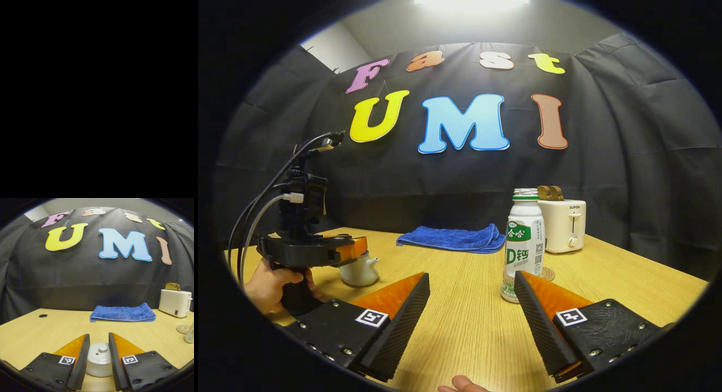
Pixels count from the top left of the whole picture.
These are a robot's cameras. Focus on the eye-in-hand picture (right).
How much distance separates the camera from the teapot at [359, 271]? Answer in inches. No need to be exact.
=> 10in
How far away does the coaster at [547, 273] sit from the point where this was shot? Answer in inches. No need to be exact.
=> 12in
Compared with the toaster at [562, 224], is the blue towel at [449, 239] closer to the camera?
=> Nope
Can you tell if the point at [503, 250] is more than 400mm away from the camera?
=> Yep
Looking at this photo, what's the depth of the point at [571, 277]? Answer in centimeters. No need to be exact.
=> 27cm
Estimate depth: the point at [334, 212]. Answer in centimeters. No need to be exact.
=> 70cm
